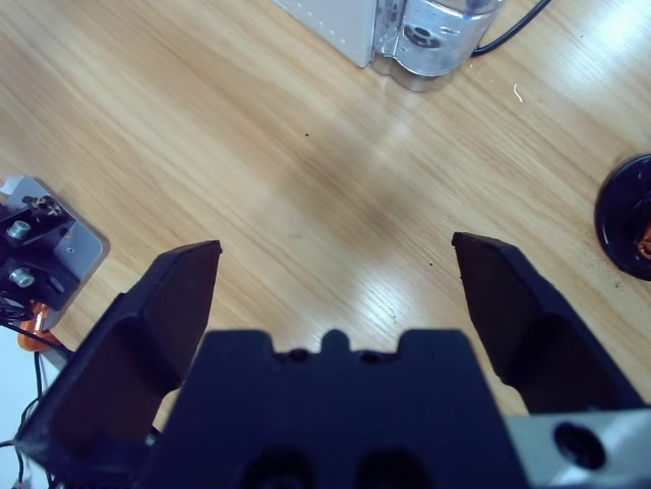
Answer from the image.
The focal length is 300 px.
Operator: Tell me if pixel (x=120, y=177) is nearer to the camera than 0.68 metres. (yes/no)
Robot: Yes.
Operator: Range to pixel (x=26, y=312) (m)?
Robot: About 0.263 metres.
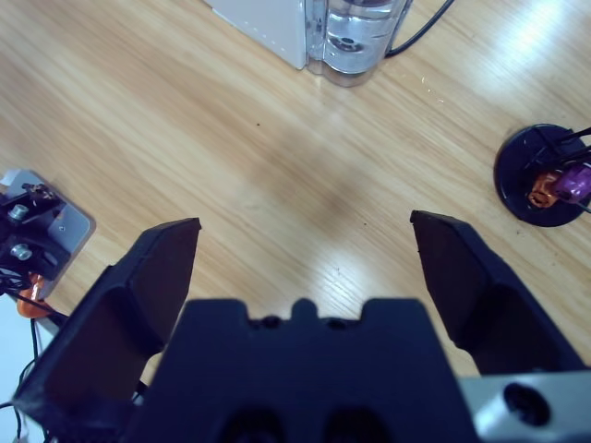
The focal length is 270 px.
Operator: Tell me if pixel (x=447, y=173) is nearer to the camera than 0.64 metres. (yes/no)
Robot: Yes.
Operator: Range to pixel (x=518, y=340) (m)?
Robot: About 0.067 metres.
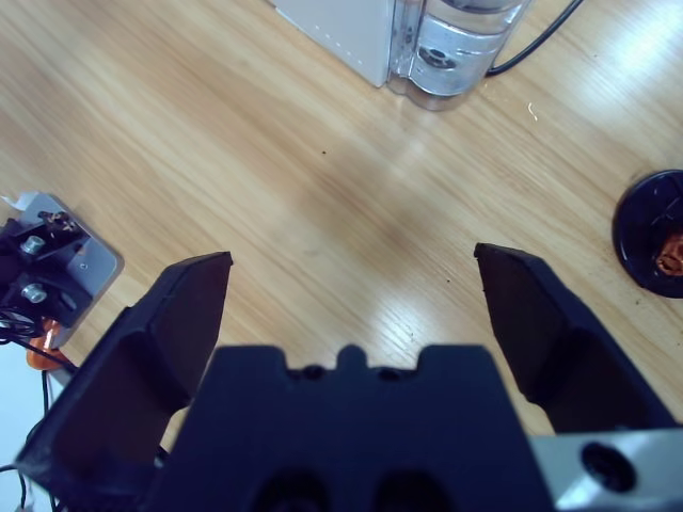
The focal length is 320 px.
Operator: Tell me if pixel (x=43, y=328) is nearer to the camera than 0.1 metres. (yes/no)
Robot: No.
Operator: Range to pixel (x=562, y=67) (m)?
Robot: About 0.279 metres.
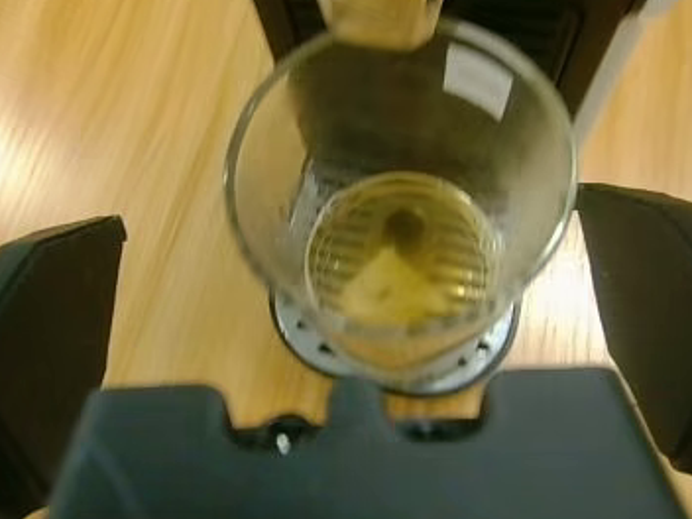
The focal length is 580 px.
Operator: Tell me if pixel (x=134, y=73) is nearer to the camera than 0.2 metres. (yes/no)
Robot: No.
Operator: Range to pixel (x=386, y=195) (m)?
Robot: About 0.193 metres.
